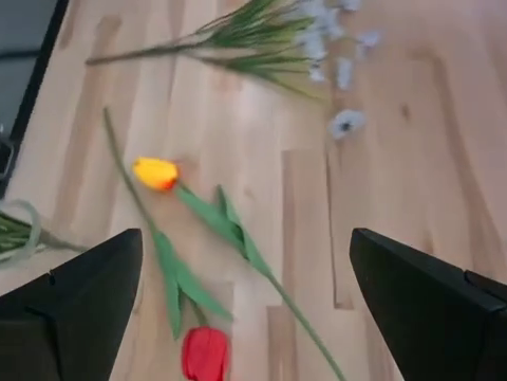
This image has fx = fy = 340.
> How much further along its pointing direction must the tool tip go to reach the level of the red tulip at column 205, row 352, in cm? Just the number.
8.0
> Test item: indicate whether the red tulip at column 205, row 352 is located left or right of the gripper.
left
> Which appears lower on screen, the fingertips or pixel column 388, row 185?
the fingertips
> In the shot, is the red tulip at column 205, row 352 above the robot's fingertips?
no
